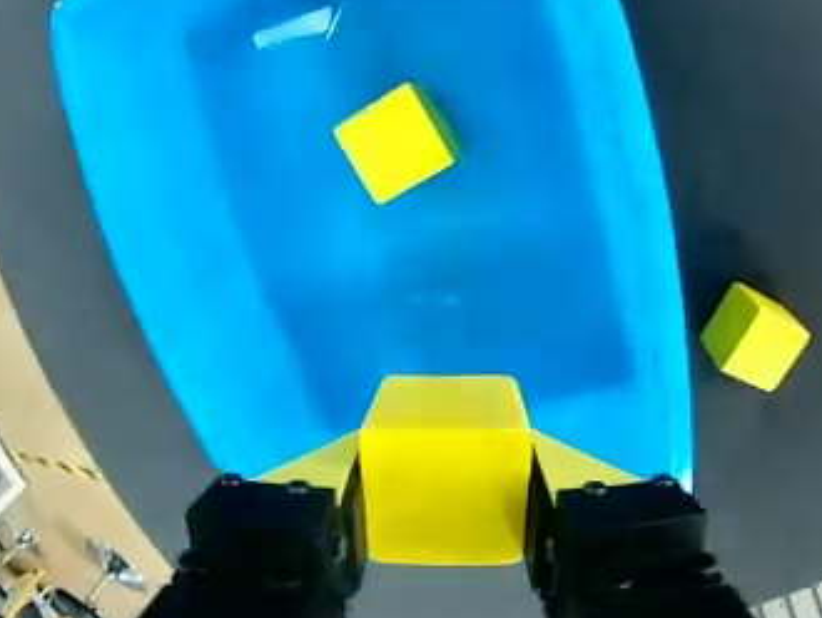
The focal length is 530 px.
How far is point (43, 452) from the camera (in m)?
1.553
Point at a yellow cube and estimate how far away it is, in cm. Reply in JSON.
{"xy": [397, 143], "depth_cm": 16.8}
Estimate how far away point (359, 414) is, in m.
0.242
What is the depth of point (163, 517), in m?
0.304
